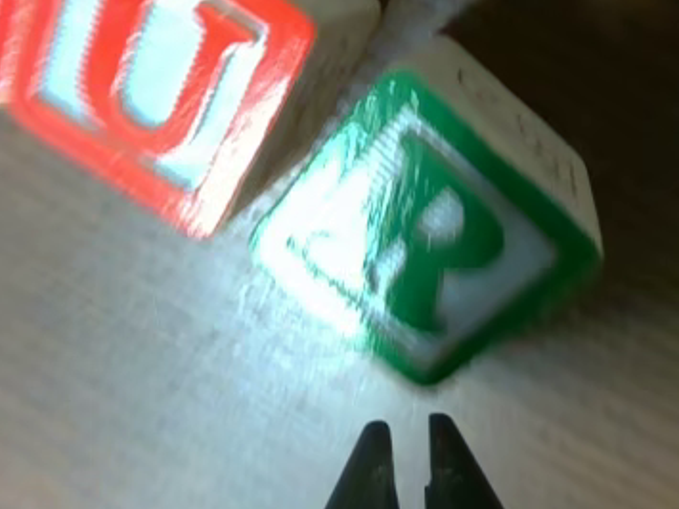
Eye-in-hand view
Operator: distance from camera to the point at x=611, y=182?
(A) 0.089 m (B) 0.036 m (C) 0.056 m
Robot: A
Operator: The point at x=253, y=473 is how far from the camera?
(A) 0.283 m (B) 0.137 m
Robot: B
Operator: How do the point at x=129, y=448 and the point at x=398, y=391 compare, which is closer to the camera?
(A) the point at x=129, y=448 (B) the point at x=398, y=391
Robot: B
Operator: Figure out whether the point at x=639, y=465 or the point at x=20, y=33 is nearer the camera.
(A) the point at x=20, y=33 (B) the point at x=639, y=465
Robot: A
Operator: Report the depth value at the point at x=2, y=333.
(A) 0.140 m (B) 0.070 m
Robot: A
